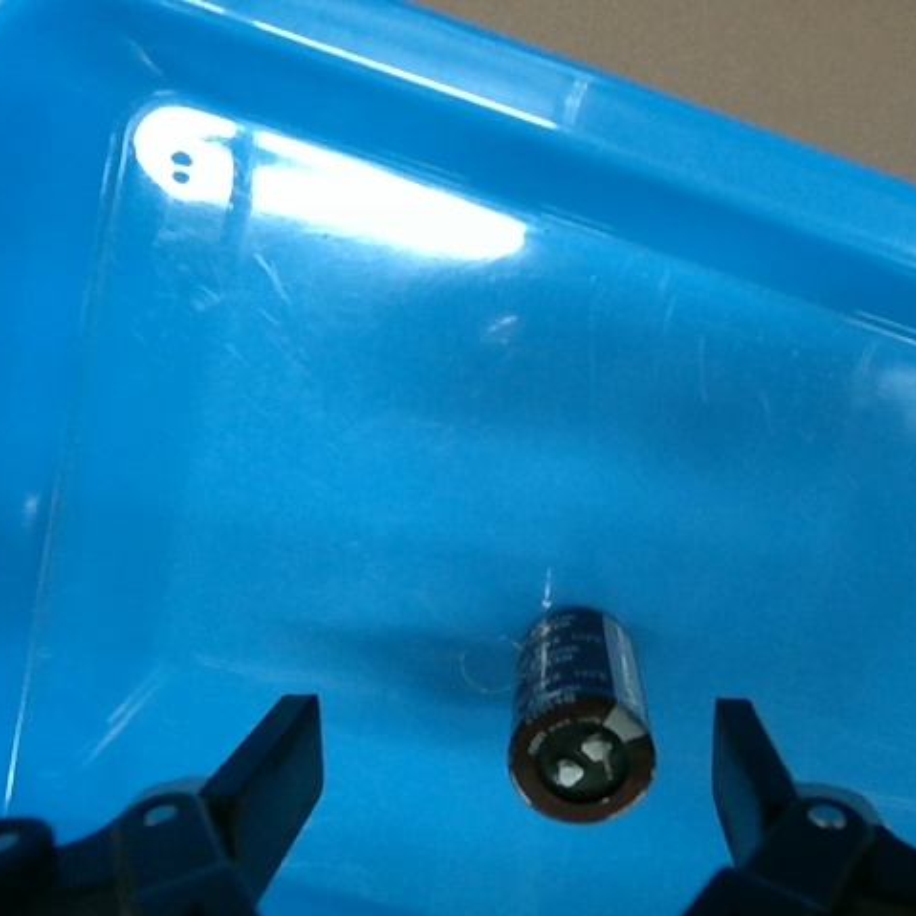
Operator: Work out how long the capacitor is. Give it in cm. Leave out the unit.
Robot: 4.9
Operator: Give me the width of the capacitor, please. Give it in cm. Leave out the unit.
Robot: 2.8
Operator: How much distance separates the camera from the capacitor (cm)? Leave out the unit.
Robot: 14.8
